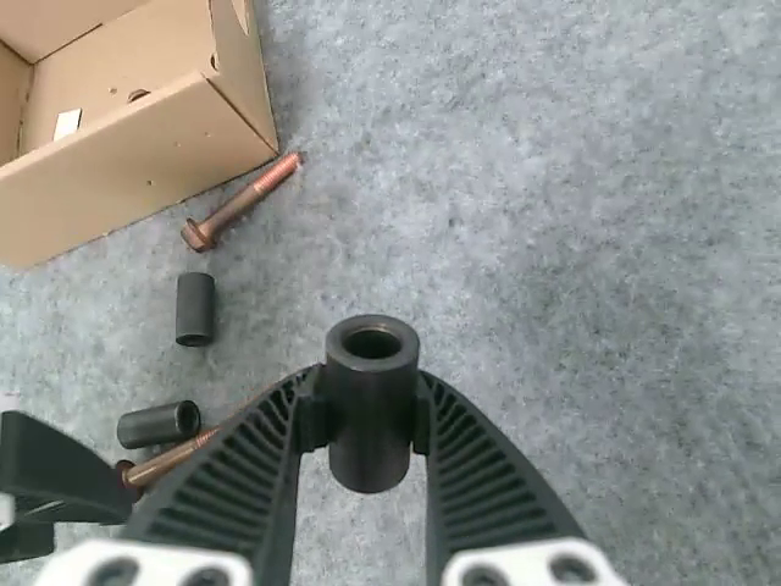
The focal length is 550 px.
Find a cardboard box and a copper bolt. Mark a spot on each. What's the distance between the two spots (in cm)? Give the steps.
Cardboard box: pixel (88, 55), depth ≈ 39.6 cm
Copper bolt: pixel (201, 235), depth ≈ 28.6 cm
Gap across the image ≈ 18.1 cm
Depth gap = 39.6 - 28.6 = 11.0 cm
Distance = √(gap across the image² + depth gap²) = √(18.1² + 11.0²) = 21.2 cm
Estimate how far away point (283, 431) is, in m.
0.108
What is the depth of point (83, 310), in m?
0.312
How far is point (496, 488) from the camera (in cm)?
9.2
